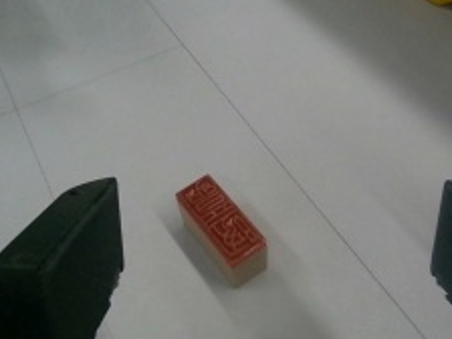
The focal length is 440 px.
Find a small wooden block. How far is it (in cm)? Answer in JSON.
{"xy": [233, 241], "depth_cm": 14.7}
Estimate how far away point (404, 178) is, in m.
0.189
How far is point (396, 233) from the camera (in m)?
0.175
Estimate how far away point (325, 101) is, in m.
0.217
